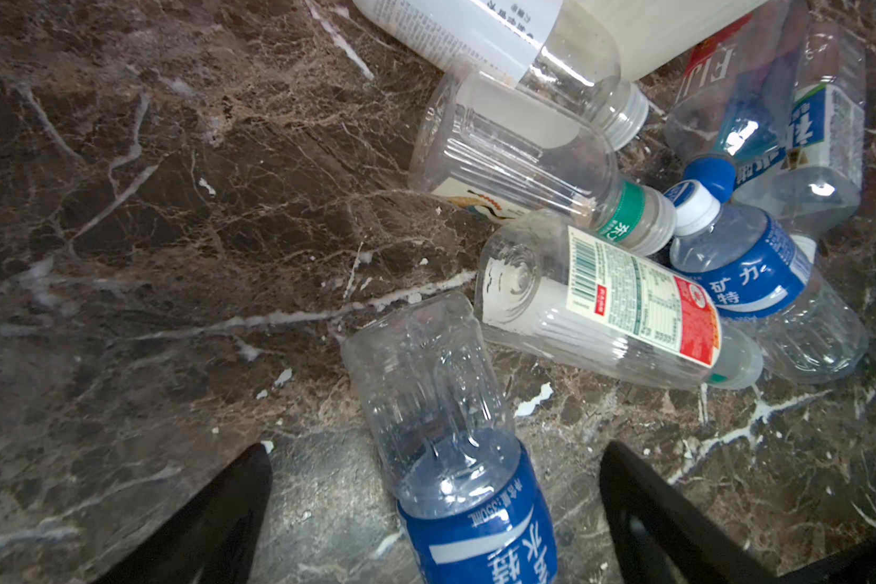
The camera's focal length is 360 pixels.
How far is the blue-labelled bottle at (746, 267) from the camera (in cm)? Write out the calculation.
Actual size ≈ 16.4 cm
Endpoints: (672, 187), (846, 375)
Size in the image = √((846 - 672)² + (375 - 187)²) = 256 px
Distance from the camera = focal length × actual size / size in the image = 360 × 16.4 / 256 = 23.1 cm
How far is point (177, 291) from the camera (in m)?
0.168
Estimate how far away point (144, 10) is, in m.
0.179
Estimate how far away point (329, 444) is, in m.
0.180
